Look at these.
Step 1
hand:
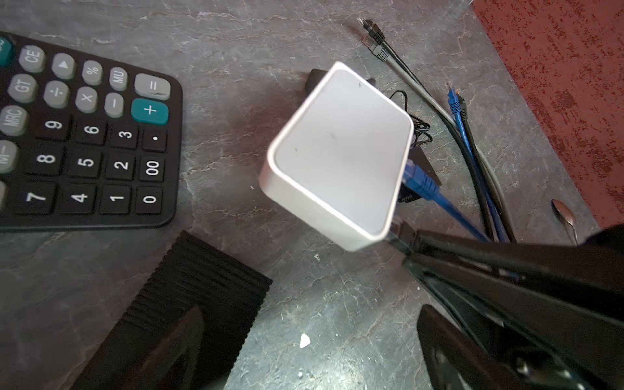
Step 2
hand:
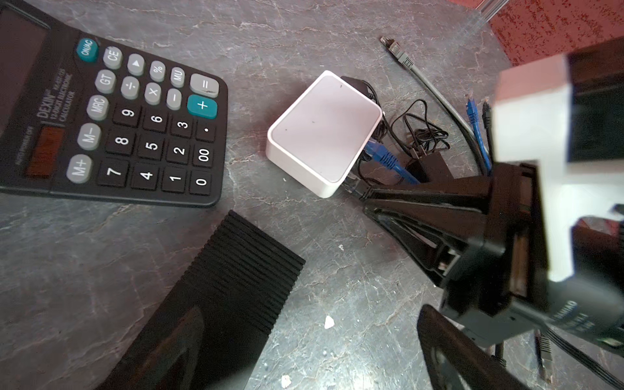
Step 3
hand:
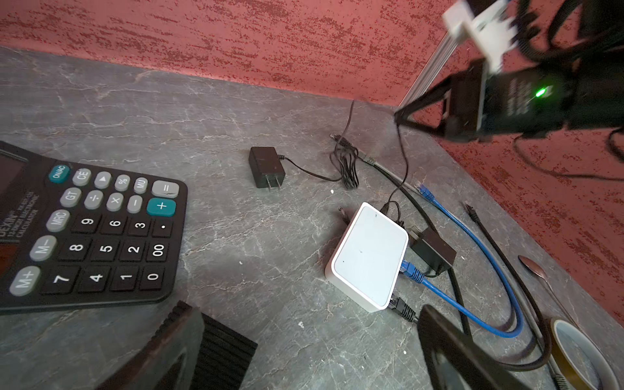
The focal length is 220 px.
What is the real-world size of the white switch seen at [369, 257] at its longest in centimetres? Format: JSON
{"value_cm": 10.6}
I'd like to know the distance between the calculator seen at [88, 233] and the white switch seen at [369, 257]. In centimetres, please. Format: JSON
{"value_cm": 25.5}
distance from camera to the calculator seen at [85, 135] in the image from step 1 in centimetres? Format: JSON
{"value_cm": 13.9}
